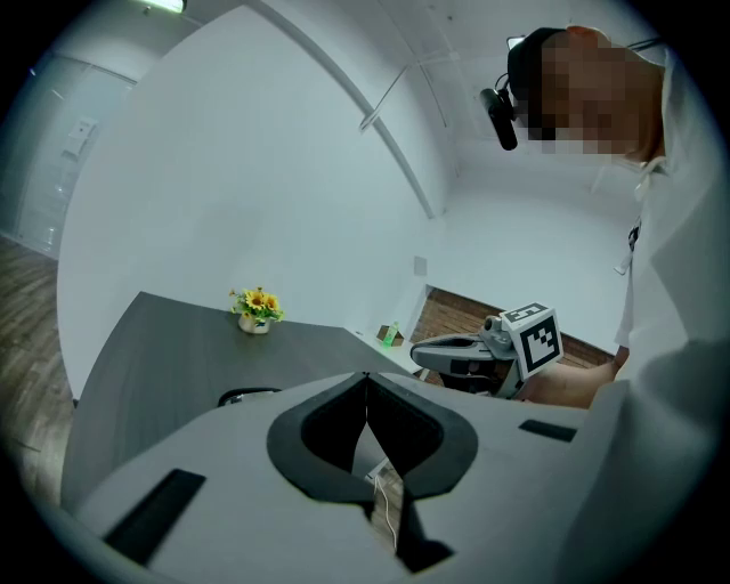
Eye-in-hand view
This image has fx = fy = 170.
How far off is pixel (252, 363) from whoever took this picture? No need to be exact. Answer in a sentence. The depth is 45 centimeters.
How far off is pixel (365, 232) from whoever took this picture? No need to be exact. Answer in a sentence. The depth is 113 centimeters.
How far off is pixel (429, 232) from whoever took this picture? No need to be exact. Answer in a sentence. The depth is 174 centimeters.
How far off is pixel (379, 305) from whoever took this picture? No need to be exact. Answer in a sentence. The depth is 152 centimeters.
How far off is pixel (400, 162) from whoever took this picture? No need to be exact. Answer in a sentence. The depth is 111 centimeters.
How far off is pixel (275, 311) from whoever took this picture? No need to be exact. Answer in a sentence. The depth is 65 centimeters.
